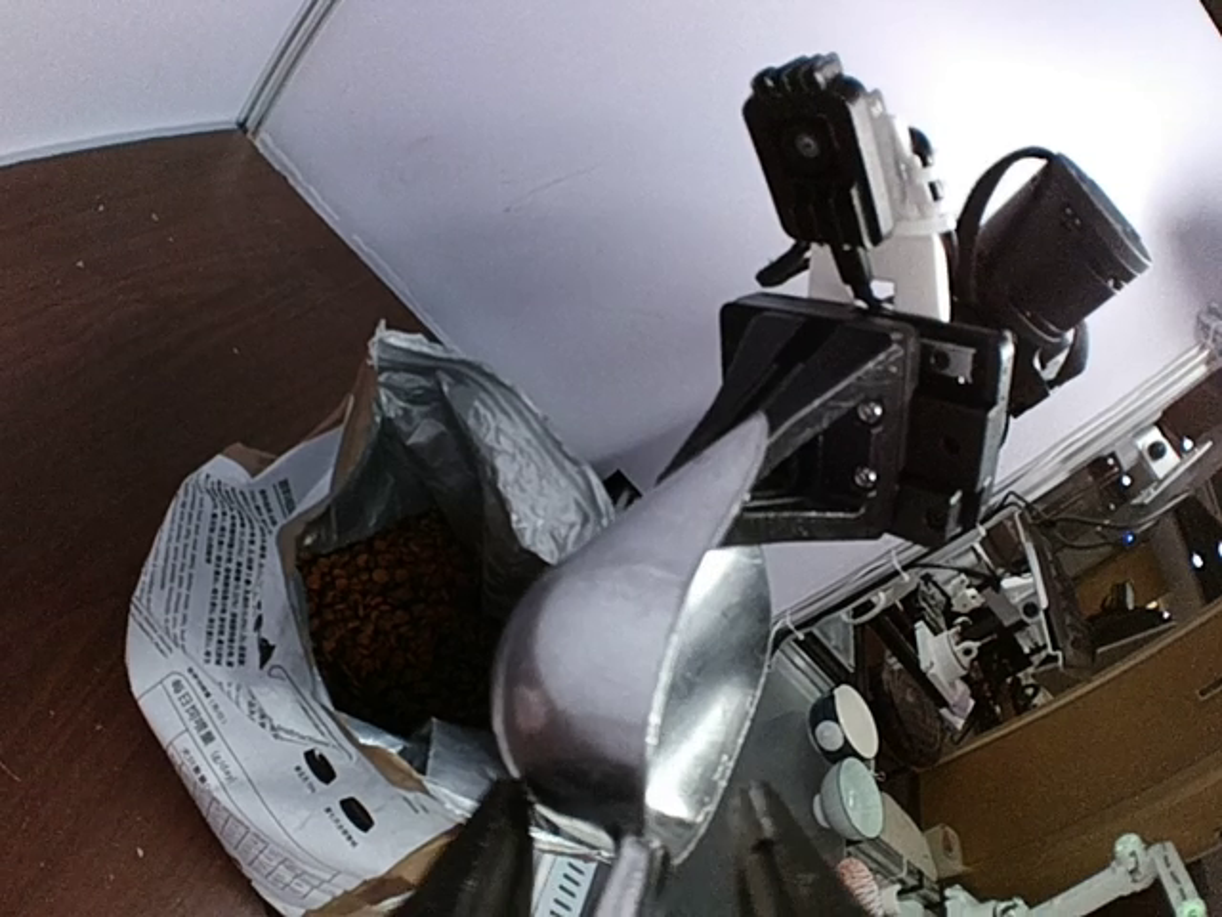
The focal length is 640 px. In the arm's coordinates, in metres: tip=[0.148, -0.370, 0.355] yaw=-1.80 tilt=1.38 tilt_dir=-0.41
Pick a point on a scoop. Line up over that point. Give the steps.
Scoop: pixel (631, 667)
Where the gripper would land: (219, 913)
Offset right in the picture ≈ -0.021 m (measured parallel to the ground, though from here the point appears right of the landing spot)
Offset up in the picture ≈ 0.007 m
Picture right, in the arm's axes = (cos(yaw), sin(yaw)) = (cos(-1.80), sin(-1.80)) = (-0.227, -0.974)
Picture up, in the arm's axes = (-sin(yaw), cos(yaw)) = (0.974, -0.227)
Move = offset right × picture right + offset up × picture up = -0.021 × (-0.227, -0.974) + 0.007 × (0.974, -0.227) = (0.012, 0.019) m
Goal = tip + move = (0.148, -0.370) + (0.012, 0.019) = (0.160, -0.351) m
Length of the move = √(0.012² + 0.019²) = 0.022 m
Lined up already (within 0.02 m)? 0.022 ≥ 0.02, so no
